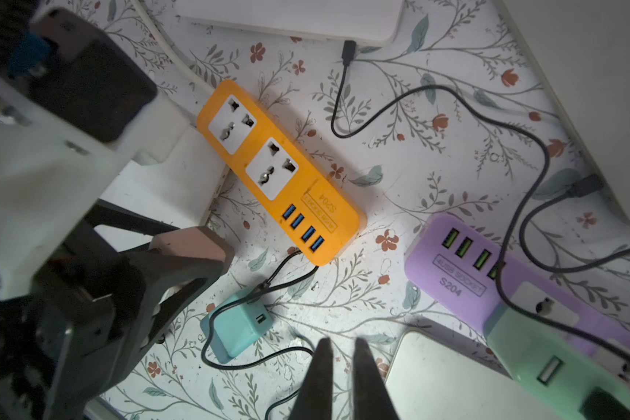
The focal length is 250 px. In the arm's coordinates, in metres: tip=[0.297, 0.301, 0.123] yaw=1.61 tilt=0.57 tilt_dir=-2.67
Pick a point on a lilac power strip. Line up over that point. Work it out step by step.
Lilac power strip: pixel (451, 256)
Going straight down, the gripper lands at: (378, 289)
Gap right in the image ≈ 0.051 m
Gap up in the image ≈ 0.029 m
Image right, in the arm's axes = (cos(yaw), sin(yaw)) = (cos(1.61), sin(1.61)) = (-0.039, 0.999)
Image up, in the arm's axes = (-sin(yaw), cos(yaw)) = (-0.999, -0.039)
Move = gap right × image right + gap up × image up = 0.051 × (-0.039, 0.999) + 0.029 × (-0.999, -0.039) = (-0.031, 0.050) m
Target = tip + move = (0.297, 0.301) + (-0.031, 0.050) = (0.266, 0.351) m
Length of the move = √((-0.031)² + 0.050²) = 0.059 m
Already lined up (within 0.02 m)? 0.059 ≥ 0.02, so no
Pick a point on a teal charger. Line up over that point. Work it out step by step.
Teal charger: pixel (242, 323)
Going straight down, the gripper lands at: (378, 289)
Gap right in the image ≈ -0.107 m
Gap up in the image ≈ -0.027 m
Image right, in the arm's axes = (cos(yaw), sin(yaw)) = (cos(1.61), sin(1.61)) = (-0.039, 0.999)
Image up, in the arm's axes = (-sin(yaw), cos(yaw)) = (-0.999, -0.039)
Move = gap right × image right + gap up × image up = -0.107 × (-0.039, 0.999) + (-0.027) × (-0.999, -0.039) = (0.031, -0.106) m
Target = tip + move = (0.297, 0.301) + (0.031, -0.106) = (0.328, 0.195) m
Length of the move = √(0.031² + (-0.106)²) = 0.110 m
Already lined up (within 0.02 m)? 0.110 ≥ 0.02, so no
